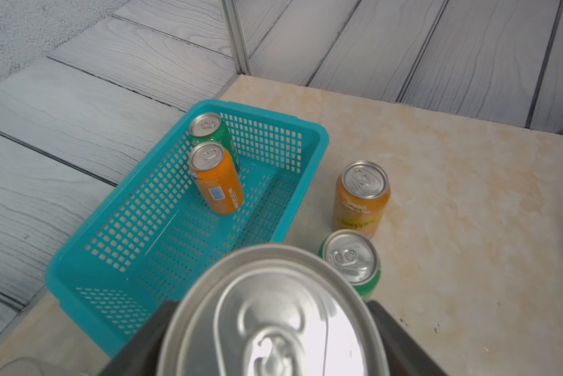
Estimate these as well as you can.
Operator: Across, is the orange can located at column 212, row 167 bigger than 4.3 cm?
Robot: yes
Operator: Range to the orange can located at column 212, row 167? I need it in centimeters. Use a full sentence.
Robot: The depth of the orange can located at column 212, row 167 is 34.3 cm.
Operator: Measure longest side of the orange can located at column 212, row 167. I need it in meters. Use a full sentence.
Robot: Measured end to end, the orange can located at column 212, row 167 is approximately 0.117 m.
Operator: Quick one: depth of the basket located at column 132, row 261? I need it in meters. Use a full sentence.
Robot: The range from the camera to the basket located at column 132, row 261 is 0.390 m.
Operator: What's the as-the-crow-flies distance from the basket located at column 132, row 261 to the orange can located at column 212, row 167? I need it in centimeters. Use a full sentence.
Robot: The 3D distance between the basket located at column 132, row 261 and the orange can located at column 212, row 167 comes to 19.7 cm.
